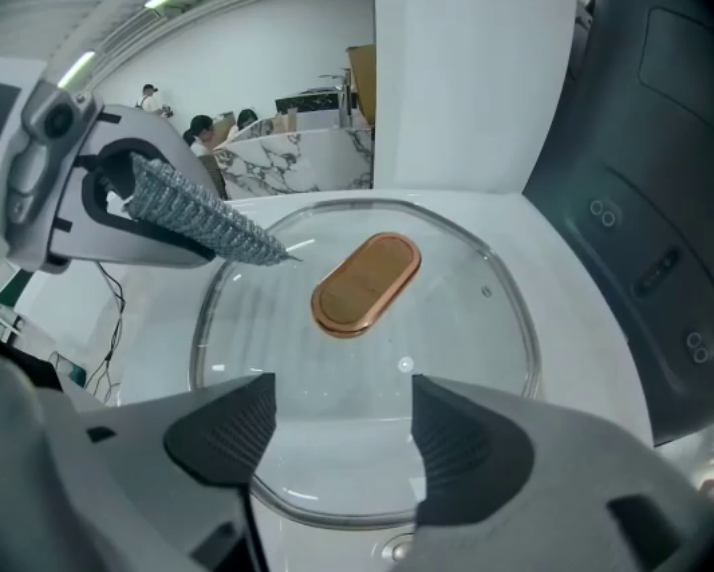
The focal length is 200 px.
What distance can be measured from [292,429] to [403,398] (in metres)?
0.099

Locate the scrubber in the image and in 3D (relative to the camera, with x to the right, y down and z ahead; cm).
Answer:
[206, 223], at (-6.4, -2.7, 7.1)

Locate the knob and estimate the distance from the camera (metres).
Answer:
(369,283), 0.106 metres

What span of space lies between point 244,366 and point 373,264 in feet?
0.493

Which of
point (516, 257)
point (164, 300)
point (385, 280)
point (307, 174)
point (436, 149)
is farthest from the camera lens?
point (307, 174)

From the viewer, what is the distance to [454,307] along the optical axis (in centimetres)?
20.6

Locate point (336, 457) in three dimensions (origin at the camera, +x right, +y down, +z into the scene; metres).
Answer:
(-0.014, 0.138, 0.135)

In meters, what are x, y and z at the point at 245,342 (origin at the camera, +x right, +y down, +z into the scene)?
(-0.106, 0.056, 0.174)

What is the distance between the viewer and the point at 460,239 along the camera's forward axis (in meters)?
0.221

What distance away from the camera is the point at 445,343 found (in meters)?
0.190

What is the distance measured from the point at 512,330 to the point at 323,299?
0.619ft

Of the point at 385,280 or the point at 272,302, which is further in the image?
the point at 272,302

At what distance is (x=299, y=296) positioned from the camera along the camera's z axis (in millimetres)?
208

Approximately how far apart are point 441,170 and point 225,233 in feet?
0.970

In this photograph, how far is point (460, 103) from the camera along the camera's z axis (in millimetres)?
181

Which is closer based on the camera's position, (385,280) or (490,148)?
(385,280)

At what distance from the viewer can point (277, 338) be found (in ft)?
0.604

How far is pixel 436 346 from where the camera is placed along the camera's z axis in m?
0.190

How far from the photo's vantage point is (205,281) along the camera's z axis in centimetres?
18.1

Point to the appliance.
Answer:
(675, 182)
